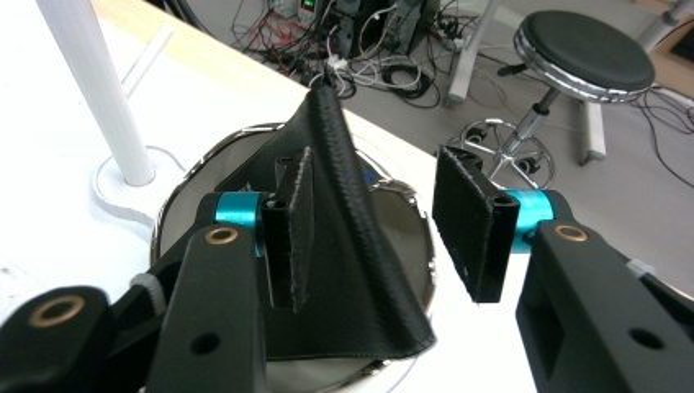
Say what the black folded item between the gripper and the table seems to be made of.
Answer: Leather or imitation leather
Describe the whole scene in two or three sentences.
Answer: A two-jawed gripper with black pads and teal bands reaches over a white table, where a black leather-like item lies across a round, metal-rimmed object. A white pole on a base stands at the left of the table. Behind it, a round stool stands on a grey floor near a tangle of cables and electronic equipment.
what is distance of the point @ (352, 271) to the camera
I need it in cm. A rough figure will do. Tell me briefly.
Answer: Roughly 12 cm.
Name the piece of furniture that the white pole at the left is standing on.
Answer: The white table
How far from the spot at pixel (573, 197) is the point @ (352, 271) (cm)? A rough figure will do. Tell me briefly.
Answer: Around 141 cm.
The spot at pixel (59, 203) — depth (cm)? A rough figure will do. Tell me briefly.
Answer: It's roughly 24 cm from the lens.
